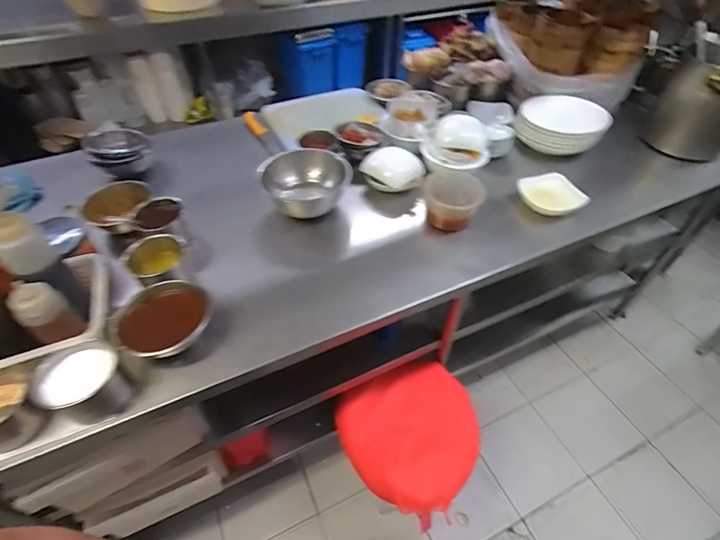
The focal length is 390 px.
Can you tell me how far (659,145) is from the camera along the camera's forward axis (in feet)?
4.209

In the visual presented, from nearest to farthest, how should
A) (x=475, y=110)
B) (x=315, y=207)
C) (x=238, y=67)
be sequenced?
(x=315, y=207) → (x=475, y=110) → (x=238, y=67)

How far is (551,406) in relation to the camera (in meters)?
1.539

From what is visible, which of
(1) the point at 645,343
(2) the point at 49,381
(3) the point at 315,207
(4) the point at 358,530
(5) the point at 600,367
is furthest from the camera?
(1) the point at 645,343

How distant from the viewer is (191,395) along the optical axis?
717mm

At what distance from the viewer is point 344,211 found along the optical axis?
1.096 metres

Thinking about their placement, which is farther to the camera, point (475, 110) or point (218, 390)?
point (475, 110)

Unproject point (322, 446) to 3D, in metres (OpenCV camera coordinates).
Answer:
(-0.136, 0.642, 1.421)

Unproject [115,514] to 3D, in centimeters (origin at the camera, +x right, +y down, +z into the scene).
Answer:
(-59.5, 59.3, 94.7)

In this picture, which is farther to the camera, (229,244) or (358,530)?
(358,530)

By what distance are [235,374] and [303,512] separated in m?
0.859

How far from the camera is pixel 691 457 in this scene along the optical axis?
4.625 ft

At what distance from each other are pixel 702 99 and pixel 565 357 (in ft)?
3.334

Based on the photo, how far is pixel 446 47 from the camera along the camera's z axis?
1512mm

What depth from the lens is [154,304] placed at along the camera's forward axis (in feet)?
2.561

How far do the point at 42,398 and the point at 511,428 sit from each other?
1444 mm

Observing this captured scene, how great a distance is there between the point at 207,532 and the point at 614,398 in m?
1.570

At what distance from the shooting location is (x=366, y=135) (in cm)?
123.7

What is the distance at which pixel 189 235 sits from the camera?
103.8 cm

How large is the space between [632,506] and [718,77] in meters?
1.345

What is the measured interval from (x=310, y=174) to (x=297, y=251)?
8.41 inches

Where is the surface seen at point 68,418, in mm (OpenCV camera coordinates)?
(-501, 256, 671)

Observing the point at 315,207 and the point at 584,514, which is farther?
the point at 584,514
